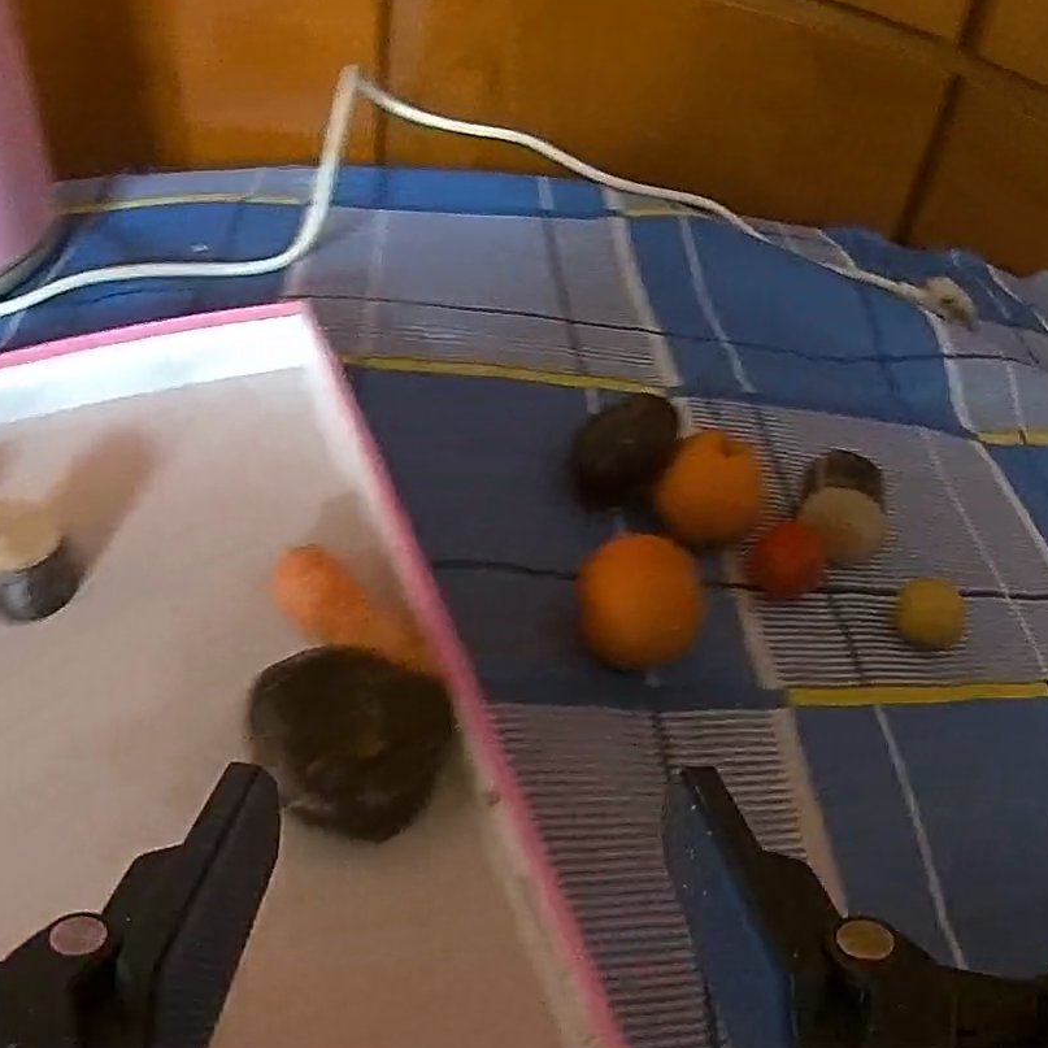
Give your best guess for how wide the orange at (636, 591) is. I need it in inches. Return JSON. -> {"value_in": 1.4}
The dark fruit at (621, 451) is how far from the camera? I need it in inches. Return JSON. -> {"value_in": 10.2}
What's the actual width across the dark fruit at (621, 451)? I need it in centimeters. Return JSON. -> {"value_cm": 4.0}
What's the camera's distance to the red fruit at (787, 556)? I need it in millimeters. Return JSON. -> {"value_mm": 249}
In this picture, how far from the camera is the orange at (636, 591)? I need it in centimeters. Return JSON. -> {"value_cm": 21.4}
